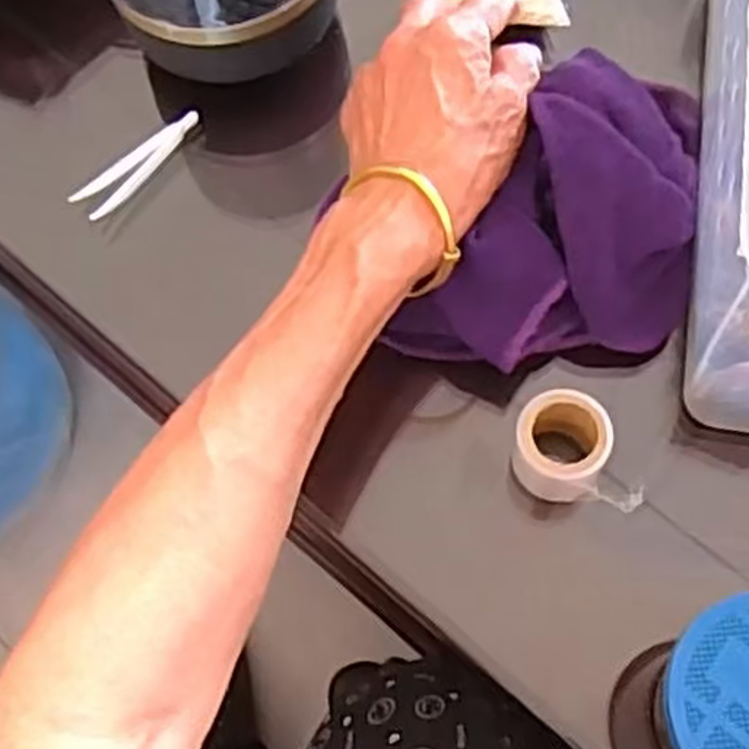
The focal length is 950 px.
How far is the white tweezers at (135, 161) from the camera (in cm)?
45.2
